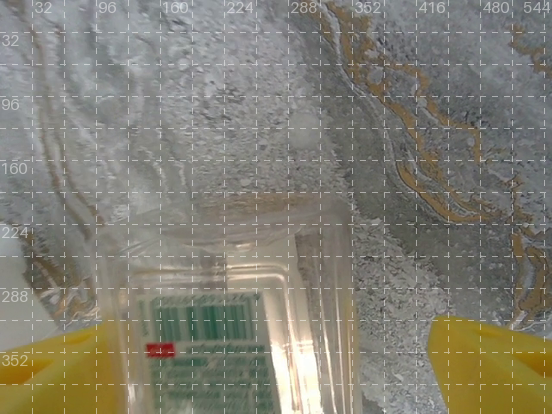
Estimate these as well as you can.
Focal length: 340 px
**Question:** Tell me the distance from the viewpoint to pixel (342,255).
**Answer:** 11.8cm.

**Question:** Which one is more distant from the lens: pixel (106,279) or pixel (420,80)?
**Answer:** Pixel (106,279).

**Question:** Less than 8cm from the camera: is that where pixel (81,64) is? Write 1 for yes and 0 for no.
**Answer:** 0

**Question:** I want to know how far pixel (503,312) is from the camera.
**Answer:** 11.4cm.

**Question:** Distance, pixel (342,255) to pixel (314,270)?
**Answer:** 1.1cm.

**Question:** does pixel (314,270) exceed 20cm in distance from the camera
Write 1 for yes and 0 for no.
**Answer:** 0

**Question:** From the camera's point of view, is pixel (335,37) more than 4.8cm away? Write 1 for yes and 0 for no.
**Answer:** 1

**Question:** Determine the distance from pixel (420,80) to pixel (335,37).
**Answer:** 3.1cm.

